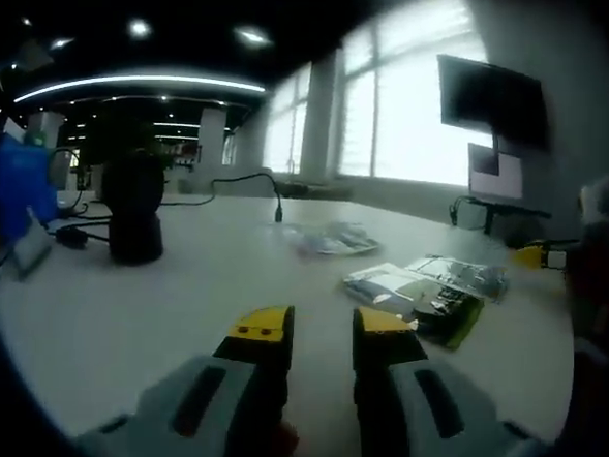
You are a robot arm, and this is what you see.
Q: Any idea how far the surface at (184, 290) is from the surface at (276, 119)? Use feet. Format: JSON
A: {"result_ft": 14.0}
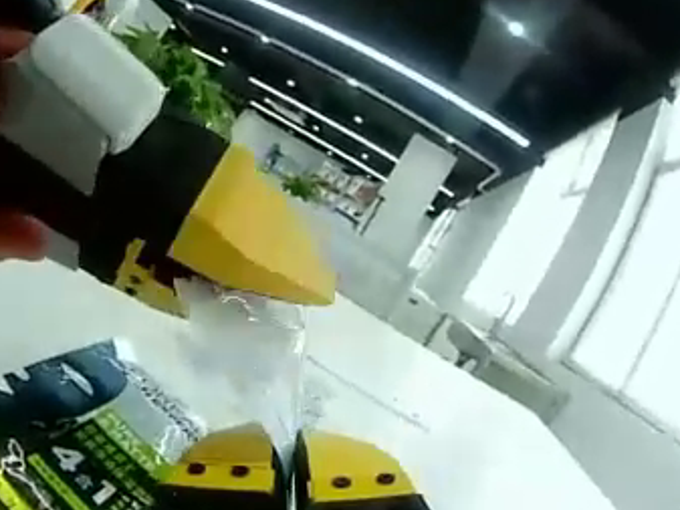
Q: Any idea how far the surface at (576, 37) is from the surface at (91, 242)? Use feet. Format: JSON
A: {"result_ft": 10.4}
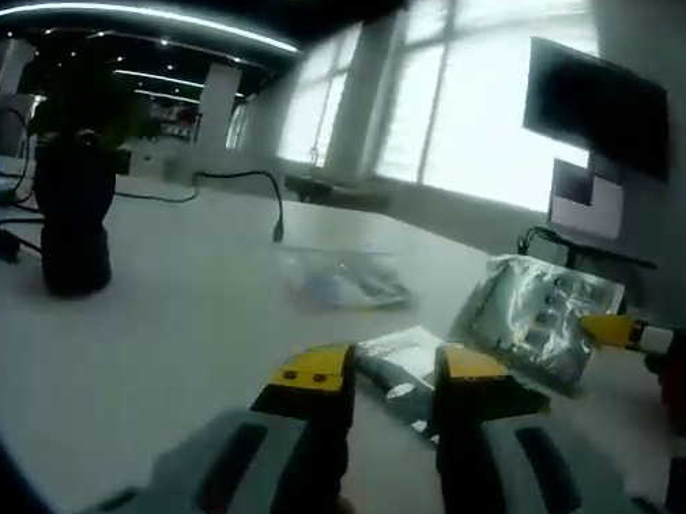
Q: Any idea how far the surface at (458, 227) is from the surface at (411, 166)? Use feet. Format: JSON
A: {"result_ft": 2.1}
